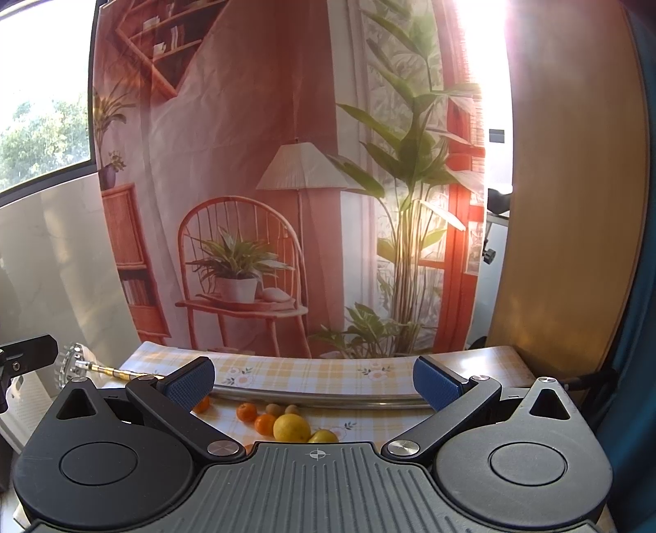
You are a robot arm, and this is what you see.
> Given 1 m, is the spot at pixel x=282, y=61 nearer the camera than that?
(A) No
(B) Yes
B
> For this photo, is the spot at pixel x=473, y=272 or the spot at pixel x=529, y=81 closer to the camera?
(A) the spot at pixel x=473, y=272
(B) the spot at pixel x=529, y=81
B
> Does the camera see the spot at pixel x=297, y=190 at a greater distance than the spot at pixel x=175, y=331?
(A) Yes
(B) No
B
